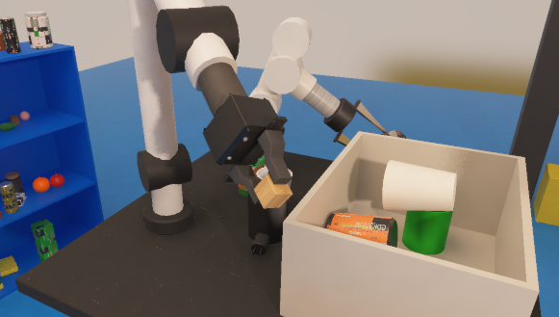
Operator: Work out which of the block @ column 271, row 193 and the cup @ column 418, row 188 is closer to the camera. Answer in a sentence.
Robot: Looking at the block @ column 271, row 193 and the cup @ column 418, row 188, what sits nearer the lens is the block.
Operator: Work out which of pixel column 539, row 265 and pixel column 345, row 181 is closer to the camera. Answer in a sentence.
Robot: Looking at pixel column 539, row 265 and pixel column 345, row 181, what sits nearer the lens is pixel column 345, row 181.
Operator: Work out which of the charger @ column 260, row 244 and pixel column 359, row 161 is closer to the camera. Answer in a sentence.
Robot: Looking at the charger @ column 260, row 244 and pixel column 359, row 161, what sits nearer the lens is the charger @ column 260, row 244.
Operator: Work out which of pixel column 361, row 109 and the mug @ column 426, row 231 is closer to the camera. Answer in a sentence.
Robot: Looking at pixel column 361, row 109 and the mug @ column 426, row 231, what sits nearer the lens is the mug @ column 426, row 231.
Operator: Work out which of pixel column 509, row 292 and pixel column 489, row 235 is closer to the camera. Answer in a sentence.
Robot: Looking at pixel column 509, row 292 and pixel column 489, row 235, what sits nearer the lens is pixel column 509, row 292.
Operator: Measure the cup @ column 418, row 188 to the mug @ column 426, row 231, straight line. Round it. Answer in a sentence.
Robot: The 3D distance between the cup @ column 418, row 188 and the mug @ column 426, row 231 comes to 11 centimeters.
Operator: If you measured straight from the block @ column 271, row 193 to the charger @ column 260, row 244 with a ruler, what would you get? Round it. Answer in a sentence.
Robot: distance from the block @ column 271, row 193 to the charger @ column 260, row 244 is roughly 37 centimeters
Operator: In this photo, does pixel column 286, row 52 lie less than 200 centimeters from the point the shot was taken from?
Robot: Yes
